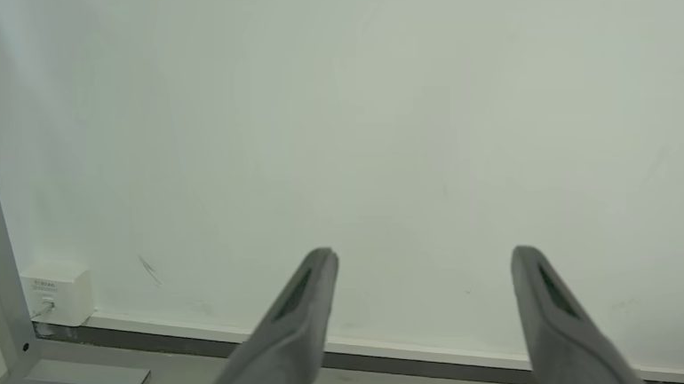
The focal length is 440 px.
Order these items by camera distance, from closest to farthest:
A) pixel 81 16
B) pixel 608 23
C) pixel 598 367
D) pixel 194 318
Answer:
pixel 598 367
pixel 608 23
pixel 81 16
pixel 194 318

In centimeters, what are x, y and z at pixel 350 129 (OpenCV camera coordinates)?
(1.5, -9.1, 64.7)

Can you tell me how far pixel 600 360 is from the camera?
0.064 metres

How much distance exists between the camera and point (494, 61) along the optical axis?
0.587m

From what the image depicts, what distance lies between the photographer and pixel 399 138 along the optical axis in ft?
2.105

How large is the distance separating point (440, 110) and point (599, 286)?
1.379 feet

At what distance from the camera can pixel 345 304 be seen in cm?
75.5

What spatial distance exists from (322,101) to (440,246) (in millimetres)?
292

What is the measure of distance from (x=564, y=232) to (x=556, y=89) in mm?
234

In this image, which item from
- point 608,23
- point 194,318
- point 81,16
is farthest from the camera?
point 194,318

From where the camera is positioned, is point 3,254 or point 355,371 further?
point 355,371

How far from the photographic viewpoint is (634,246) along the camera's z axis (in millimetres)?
653

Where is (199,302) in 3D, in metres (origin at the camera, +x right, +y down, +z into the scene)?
(-0.244, 0.194, 0.787)

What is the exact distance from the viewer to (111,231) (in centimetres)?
75.4

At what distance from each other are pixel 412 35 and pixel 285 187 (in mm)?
291

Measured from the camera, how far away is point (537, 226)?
662mm

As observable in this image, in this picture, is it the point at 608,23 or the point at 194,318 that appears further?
the point at 194,318

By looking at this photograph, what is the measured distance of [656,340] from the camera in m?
0.712

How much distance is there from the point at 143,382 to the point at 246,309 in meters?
0.187

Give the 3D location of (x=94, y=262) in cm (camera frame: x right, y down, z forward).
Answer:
(-40.7, 11.9, 77.9)

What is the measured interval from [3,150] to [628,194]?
0.963 m

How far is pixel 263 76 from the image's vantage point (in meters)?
0.637
